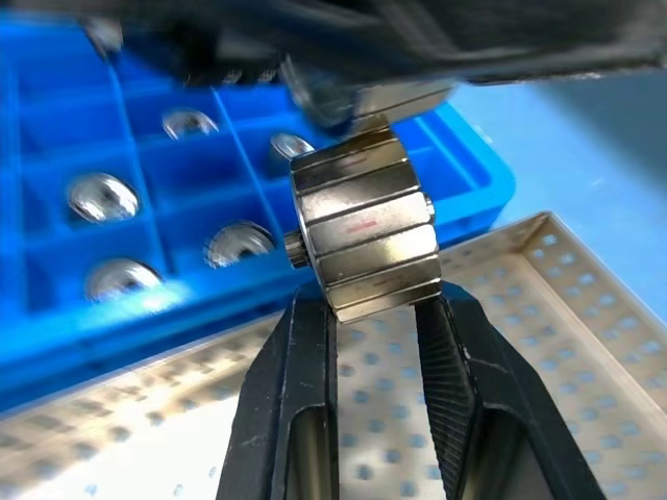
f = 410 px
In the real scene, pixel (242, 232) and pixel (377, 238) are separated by five inches, point to point.
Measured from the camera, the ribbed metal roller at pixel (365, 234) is three inches away.
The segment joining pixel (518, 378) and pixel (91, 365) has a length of five inches.
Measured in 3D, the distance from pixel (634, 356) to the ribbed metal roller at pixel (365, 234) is eight inches.
